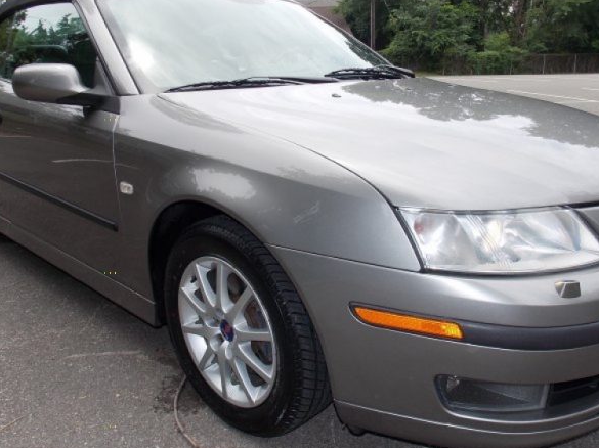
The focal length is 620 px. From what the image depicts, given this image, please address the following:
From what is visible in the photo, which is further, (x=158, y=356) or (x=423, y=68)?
(x=423, y=68)

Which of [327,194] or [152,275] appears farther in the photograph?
[152,275]

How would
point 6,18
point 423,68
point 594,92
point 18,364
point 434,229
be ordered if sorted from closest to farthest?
point 434,229, point 18,364, point 6,18, point 594,92, point 423,68

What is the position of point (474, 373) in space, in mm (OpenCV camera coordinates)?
(446, 382, 1564)

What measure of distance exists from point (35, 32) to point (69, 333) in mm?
1571

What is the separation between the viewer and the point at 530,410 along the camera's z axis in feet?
5.32

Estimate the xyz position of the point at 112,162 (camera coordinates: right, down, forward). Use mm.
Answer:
(-718, -237, 2372)

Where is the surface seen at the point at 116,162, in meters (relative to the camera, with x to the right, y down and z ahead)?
(-0.70, -0.24, 2.35)

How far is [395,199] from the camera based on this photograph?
1615mm

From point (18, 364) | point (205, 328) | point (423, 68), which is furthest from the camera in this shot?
point (423, 68)

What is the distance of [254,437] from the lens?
6.92 feet

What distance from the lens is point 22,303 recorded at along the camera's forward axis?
3.24m

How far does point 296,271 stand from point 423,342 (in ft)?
1.32

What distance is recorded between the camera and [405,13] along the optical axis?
140ft

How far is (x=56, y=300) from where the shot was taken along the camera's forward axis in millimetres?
3261

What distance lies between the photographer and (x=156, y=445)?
2.08 metres

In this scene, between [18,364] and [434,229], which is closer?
[434,229]

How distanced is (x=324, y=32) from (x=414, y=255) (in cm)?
199

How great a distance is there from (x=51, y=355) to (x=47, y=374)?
168 mm

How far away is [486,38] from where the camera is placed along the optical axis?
43.1m

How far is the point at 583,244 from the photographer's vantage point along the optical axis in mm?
1636

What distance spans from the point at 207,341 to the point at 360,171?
89cm

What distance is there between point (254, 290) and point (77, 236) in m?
1.20
